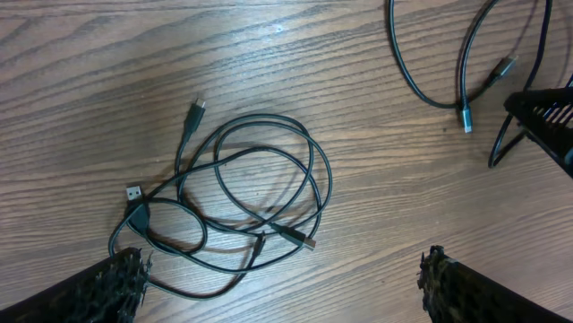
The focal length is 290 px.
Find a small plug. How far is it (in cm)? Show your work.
Pixel: (289, 233)
Edge pixels: (269, 223), (314, 246)
Apparent span = √((314 - 269)² + (246 - 223)²) = 51 px
True span ≈ 5.2 cm
Depth = focal length · true span / apparent span = 290 · 5.2 / 51 = 29.6 cm
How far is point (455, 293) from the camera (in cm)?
8.0
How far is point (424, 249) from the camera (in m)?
0.388
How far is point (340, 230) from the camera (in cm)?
34.5
